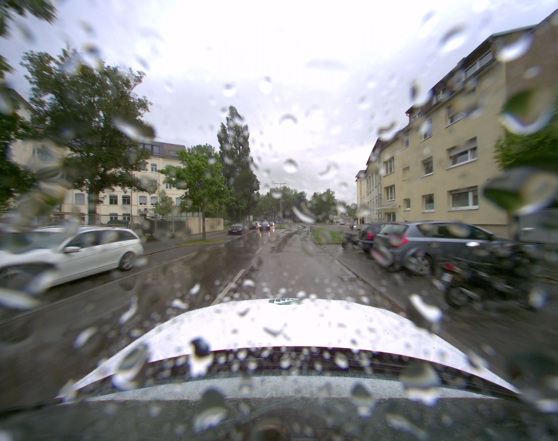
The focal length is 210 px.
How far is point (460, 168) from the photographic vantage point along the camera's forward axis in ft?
40.4

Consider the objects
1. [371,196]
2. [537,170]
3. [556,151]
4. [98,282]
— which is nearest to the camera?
[98,282]

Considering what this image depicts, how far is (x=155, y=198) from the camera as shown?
46616 millimetres

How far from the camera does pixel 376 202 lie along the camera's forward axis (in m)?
26.8

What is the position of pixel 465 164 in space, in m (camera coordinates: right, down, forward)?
(10.47, -3.10, 11.96)

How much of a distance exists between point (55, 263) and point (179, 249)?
7266mm

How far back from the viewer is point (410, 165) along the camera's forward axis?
17190 millimetres

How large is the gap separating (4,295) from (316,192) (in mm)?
73500

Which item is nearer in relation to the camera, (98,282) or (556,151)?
(98,282)

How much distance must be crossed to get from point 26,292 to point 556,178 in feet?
50.1

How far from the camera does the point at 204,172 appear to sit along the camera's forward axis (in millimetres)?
15677

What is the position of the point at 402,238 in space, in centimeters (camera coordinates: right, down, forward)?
(325, 51, 566)

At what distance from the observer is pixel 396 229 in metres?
7.05

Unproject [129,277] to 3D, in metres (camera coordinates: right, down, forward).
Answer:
(-4.62, 1.71, 6.27)

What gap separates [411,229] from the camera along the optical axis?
226 inches

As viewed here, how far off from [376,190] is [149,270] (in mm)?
26265

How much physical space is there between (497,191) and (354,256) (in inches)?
326

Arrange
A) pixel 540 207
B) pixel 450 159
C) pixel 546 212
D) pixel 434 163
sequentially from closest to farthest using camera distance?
pixel 546 212, pixel 540 207, pixel 450 159, pixel 434 163

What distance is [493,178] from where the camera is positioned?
10.4 m

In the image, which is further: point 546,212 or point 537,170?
point 546,212

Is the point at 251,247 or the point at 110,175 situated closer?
the point at 251,247

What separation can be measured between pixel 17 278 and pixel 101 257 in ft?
5.86

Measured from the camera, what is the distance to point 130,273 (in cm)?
677
